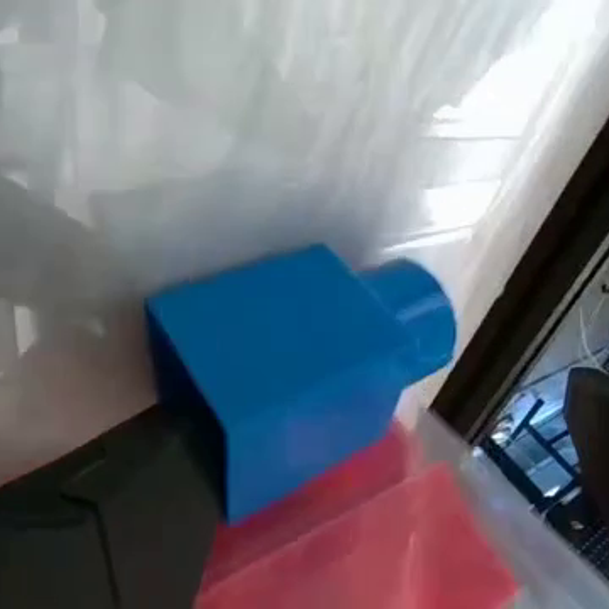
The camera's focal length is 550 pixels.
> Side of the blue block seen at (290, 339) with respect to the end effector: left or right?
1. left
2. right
1
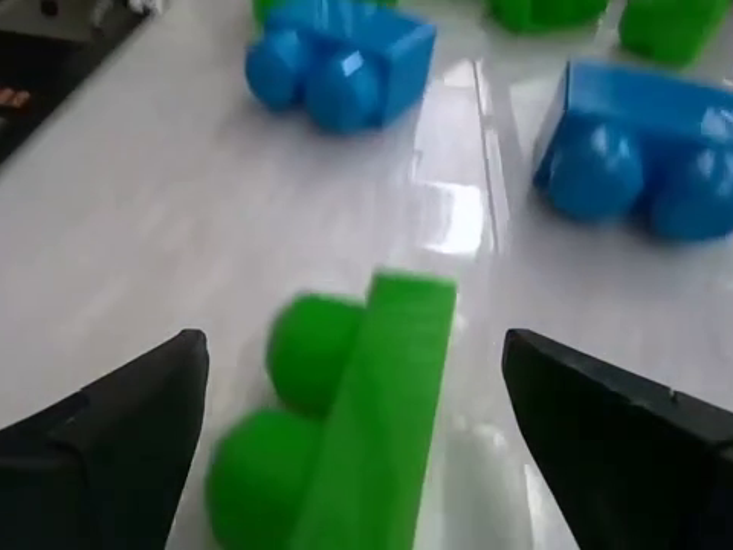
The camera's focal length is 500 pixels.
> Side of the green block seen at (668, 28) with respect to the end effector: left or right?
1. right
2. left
1
